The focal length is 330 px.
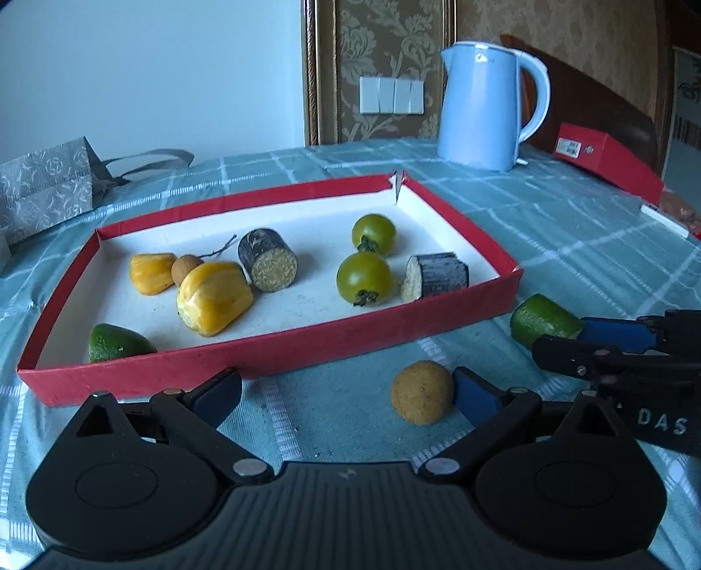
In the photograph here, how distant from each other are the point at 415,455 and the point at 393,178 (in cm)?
27.2

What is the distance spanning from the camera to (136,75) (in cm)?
46.6

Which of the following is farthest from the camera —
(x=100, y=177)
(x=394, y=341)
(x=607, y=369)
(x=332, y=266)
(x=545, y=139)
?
(x=545, y=139)

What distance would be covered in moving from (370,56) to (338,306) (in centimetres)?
66.9

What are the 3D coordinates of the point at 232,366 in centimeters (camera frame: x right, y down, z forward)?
(-5.5, 3.6, 14.8)

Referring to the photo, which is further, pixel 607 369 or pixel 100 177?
pixel 100 177

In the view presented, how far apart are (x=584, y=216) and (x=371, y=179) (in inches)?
12.11

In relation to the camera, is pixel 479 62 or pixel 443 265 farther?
pixel 479 62

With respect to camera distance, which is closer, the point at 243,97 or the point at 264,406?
the point at 264,406

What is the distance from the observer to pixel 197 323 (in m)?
0.17

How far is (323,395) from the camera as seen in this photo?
0.16 metres

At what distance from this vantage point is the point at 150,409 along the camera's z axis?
8.1 centimetres

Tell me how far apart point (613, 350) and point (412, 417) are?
98 millimetres

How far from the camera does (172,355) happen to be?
132 mm

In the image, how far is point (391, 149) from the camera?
569 millimetres

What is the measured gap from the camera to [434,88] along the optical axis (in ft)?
2.29

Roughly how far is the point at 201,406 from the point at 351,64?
0.74m

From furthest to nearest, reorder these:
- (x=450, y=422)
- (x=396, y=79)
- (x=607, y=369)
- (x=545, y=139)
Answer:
1. (x=545, y=139)
2. (x=396, y=79)
3. (x=450, y=422)
4. (x=607, y=369)

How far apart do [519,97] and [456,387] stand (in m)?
0.56

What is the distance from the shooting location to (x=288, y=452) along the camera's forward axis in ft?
0.43

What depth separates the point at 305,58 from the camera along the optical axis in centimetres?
54.9

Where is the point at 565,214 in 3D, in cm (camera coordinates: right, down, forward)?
(29.2, -10.5, 36.0)

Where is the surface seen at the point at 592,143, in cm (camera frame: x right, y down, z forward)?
(54.0, -32.8, 51.7)
